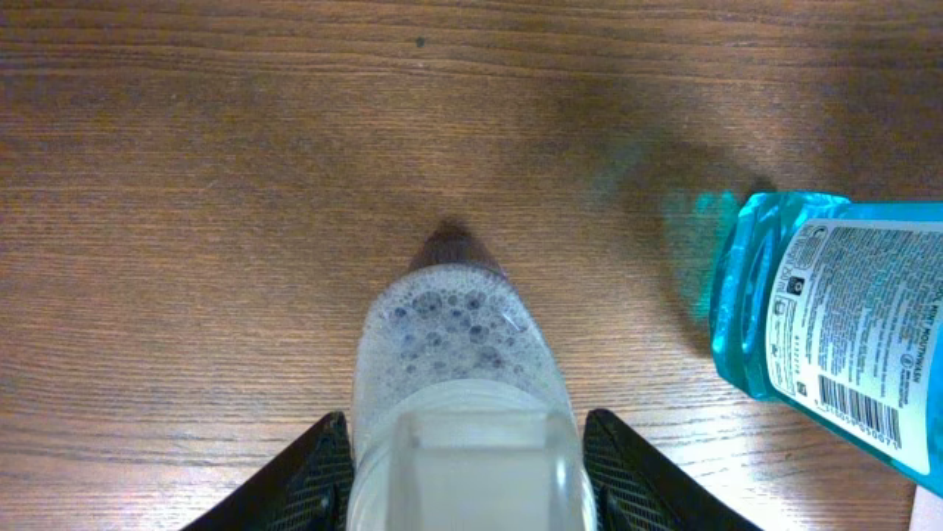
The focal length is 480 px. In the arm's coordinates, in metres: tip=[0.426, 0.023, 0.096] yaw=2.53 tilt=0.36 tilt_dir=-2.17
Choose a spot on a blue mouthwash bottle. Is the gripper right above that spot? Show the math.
Blue mouthwash bottle: at (827, 301)
Going straight down, the gripper lands at: (474, 323)
Offset right in the image ~ 0.101 m
Offset up in the image ~ 0.021 m
Image right, in the arm's axes = (cos(yaw), sin(yaw)) = (cos(2.53), sin(2.53)) = (-0.819, 0.574)
Image up, in the arm's axes = (-sin(yaw), cos(yaw)) = (-0.574, -0.819)
Move = offset right * image right + offset up * image up = 0.101 * (-0.819, 0.574) + 0.021 * (-0.574, -0.819) = (-0.095, 0.041) m
Target = tip + move = (0.426, 0.023) + (-0.095, 0.041) = (0.331, 0.064) m
Length of the move = sqrt((-0.095)**2 + 0.041**2) = 0.103 m
Lined up (within 0.02 m)? 0.103 >= 0.02, so no
